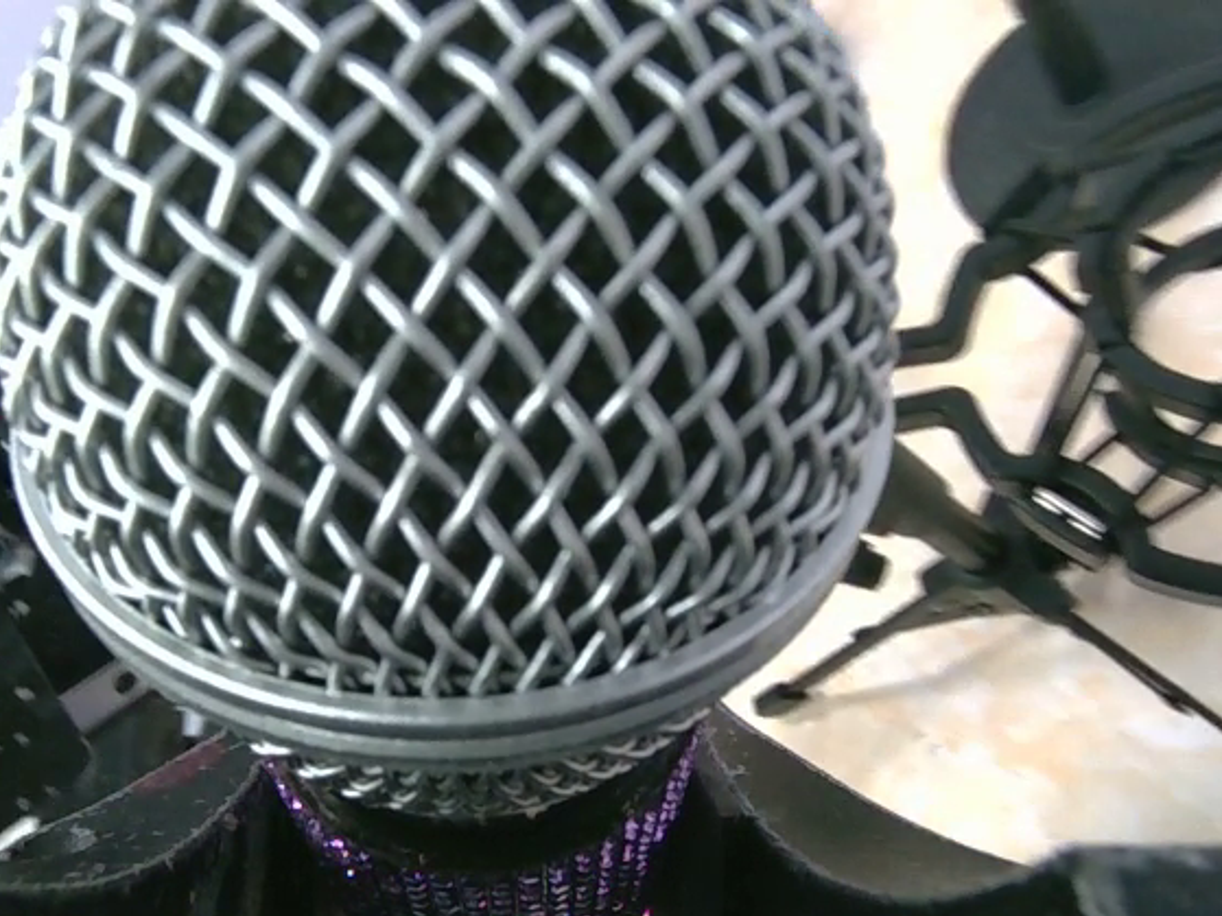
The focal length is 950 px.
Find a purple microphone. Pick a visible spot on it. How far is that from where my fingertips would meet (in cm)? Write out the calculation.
Where the fingertips would meet: at (502, 661), depth ≈ 14.9 cm
Purple microphone: at (440, 285), depth ≈ 5.2 cm
Forward = object depth - fingertip depth = 5.2 - 14.9 = -9.7 cm
Right of the fingertips ≈ -0.1 cm
Down from the fingertips ≈ -3.4 cm
Distance = √(forward² + right² + down²) = √((-9.7)² + (-0.1)² + (-3.4)²) = 10.3 cm
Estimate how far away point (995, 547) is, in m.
0.268
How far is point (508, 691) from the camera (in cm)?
6.1
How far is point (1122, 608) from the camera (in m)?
0.307
